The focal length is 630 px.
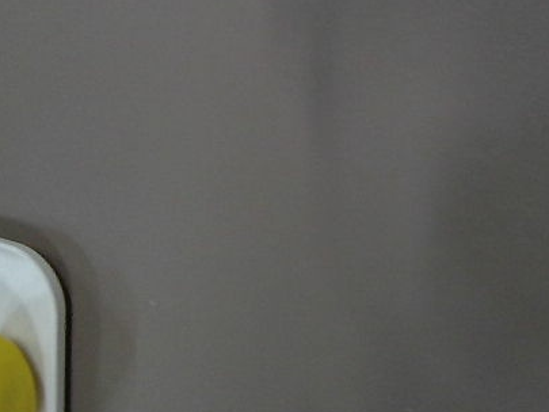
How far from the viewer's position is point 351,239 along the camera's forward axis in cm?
27.4

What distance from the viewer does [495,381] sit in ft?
0.843

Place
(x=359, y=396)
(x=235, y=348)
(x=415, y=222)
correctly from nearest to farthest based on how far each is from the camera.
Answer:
(x=415, y=222), (x=359, y=396), (x=235, y=348)

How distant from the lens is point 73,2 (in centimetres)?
31.9

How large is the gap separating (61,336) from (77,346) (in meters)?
0.011

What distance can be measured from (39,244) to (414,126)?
0.228 m

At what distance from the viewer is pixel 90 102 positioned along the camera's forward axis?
12.92 inches

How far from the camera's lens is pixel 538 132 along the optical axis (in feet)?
0.744

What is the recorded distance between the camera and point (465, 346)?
260 mm

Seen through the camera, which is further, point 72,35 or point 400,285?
point 72,35

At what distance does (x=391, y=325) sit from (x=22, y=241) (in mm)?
221

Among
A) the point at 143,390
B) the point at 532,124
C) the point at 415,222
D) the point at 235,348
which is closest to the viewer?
the point at 532,124

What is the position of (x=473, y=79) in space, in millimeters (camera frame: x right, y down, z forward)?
(77, -49, 234)

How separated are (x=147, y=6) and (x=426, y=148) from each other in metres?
0.150

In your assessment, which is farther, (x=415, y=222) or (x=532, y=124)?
(x=415, y=222)

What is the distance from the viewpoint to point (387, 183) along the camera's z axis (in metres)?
0.260

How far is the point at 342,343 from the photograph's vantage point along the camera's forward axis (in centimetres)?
28.7

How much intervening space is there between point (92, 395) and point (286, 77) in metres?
0.218

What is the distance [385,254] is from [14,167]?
8.69 inches

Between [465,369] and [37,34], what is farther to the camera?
[37,34]

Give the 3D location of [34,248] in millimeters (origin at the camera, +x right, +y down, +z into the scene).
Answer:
(-135, 24, 370)

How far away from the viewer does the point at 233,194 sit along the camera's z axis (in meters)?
0.298

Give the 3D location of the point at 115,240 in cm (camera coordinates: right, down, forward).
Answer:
(-8.3, 1.8, 33.9)
